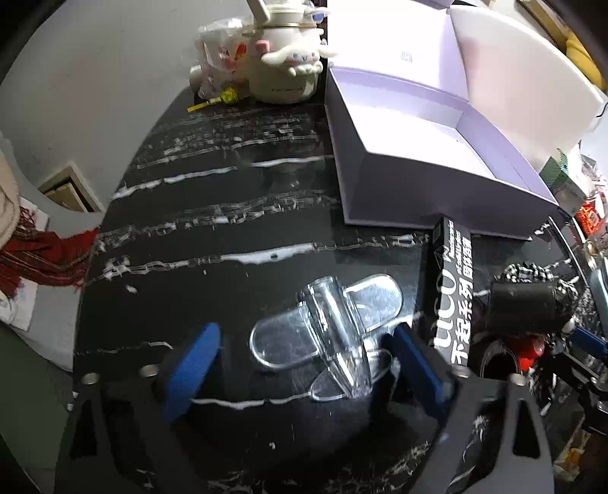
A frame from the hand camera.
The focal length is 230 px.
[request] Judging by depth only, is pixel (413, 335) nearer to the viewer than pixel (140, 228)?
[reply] Yes
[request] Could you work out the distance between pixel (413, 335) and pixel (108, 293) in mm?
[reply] 192 mm
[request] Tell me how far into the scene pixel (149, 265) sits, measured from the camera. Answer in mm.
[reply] 136 mm
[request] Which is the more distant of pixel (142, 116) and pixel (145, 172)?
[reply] Pixel (142, 116)
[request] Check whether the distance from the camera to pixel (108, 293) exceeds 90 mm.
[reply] Yes
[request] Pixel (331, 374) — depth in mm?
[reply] 107 mm
